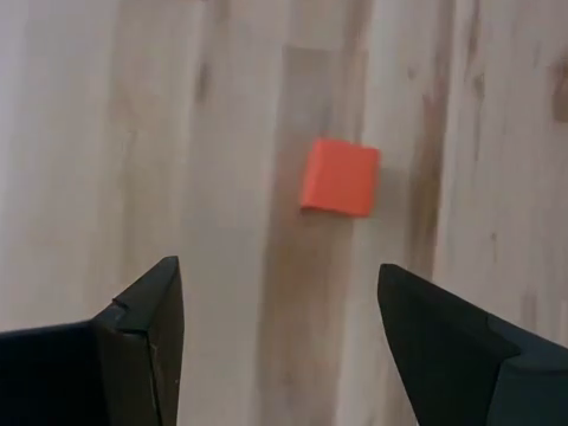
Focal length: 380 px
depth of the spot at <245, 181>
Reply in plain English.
Looking through the camera, the spot at <245, 181> is about 19.1 centimetres away.
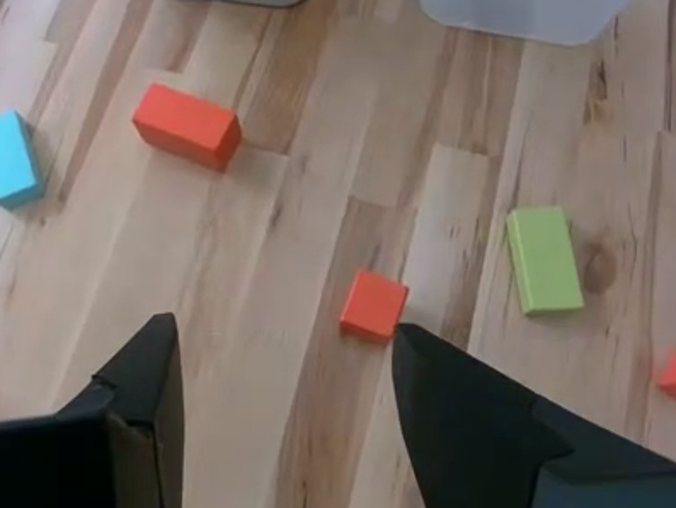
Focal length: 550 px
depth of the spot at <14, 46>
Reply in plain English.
Looking through the camera, the spot at <14, 46> is about 38.5 centimetres away.
